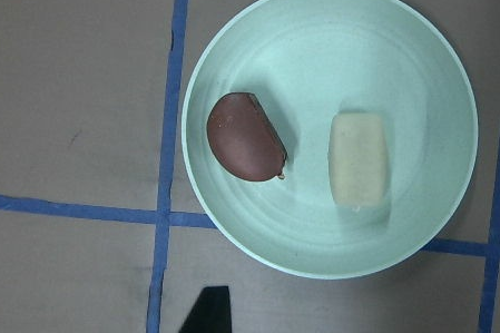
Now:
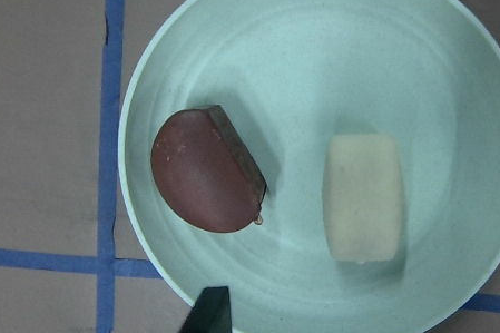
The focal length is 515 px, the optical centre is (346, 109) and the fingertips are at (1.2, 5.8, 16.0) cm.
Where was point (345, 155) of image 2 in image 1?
[345, 125]
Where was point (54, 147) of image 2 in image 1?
[128, 126]
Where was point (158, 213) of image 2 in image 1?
[207, 173]
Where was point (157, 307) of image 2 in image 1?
[201, 251]
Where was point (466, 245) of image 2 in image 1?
[434, 198]
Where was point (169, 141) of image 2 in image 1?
[221, 114]
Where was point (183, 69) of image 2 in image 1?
[228, 67]
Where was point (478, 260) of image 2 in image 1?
[442, 207]
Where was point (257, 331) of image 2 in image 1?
[279, 262]
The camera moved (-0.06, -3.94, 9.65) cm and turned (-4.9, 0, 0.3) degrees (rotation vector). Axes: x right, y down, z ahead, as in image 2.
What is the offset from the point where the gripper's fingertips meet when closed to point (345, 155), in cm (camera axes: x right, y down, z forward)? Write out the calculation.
Same point in image 1: (345, 125)
Lens distortion: small
Corrected for the turn = (345, 125) rotated by (4.9, 0, -0.3) degrees = (345, 81)
Shift in y = 81 - 155 = -74 px
Pixels from centre = 81 - 109 = -28 px
Depth = (focal length × move down - pixels from centre × move ahead) / shift = (515 × (-3.94) - (-28) × 9.65) / (-74) = (-2029.1 - (-270.2)) / (-74) = -1758.9 / (-74) = 23.8 cm
Right of the camera = (x - centre x) × depth / focal length = (345 - 346) × 23.8 / 515 = 0.0 cm
Down from the camera = (y - centre y) × depth / focal length = (155 - 109) × 23.8 / 515 = 2.1 cm
From the fingertips = (right, down, depth) - fingertips = (0.0, 2.1, 23.8) - (1.2, 5.8, 16.0) = (-1.2, -3.7, 7.8) cm
Would closing now pinch that exact spot? no
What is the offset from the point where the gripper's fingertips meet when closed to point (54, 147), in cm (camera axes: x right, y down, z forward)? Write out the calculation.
Same point in image 1: (128, 126)
Lens distortion: small
Corrected for the turn = (128, 126) rotated by (4.9, 0, -0.3) degrees = (128, 83)
Shift in x = 128 - 54 = 74 px
Pixels from centre = 128 - 346 = -218 px
Depth = (focal length × move right - pixels from centre × move ahead) / shift = (515 × (-0.06) - (-218) × 9.65) / 74 = (-30.9 - (-2103.7)) / 74 = 2072.8 / 74 = 28.0 cm
Right of the camera = (x - centre x) × depth / focal length = (54 - 346) × 28.0 / 515 = -15.9 cm
Down from the camera = (y - centre y) × depth / focal length = (147 - 109) × 28.0 / 515 = 2.1 cm
From the fingertips = (right, down, depth) - fingertips = (-15.9, 2.1, 28.0) - (1.2, 5.8, 16.0) = (-17.1, -3.7, 12.0) cm
Would closing now pinch that exact spot? no
